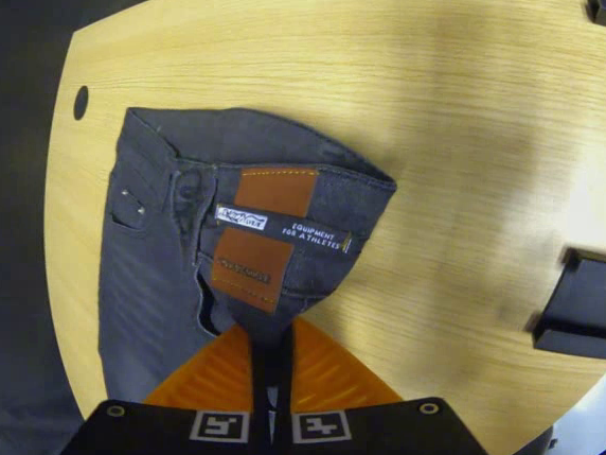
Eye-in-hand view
the spot at (52, 202) distance from viewpoint = 47 cm
viewer distance to the spot at (70, 338) = 53 cm
the spot at (176, 31) → the spot at (38, 265) length = 58 cm
estimated depth of the spot at (118, 1) = 42 cm
the spot at (20, 46) distance from the spot at (343, 401) = 64 cm
direct distance the spot at (52, 202)–the spot at (70, 338) = 32 cm
closer: the spot at (38, 265) or the spot at (20, 46) = the spot at (20, 46)
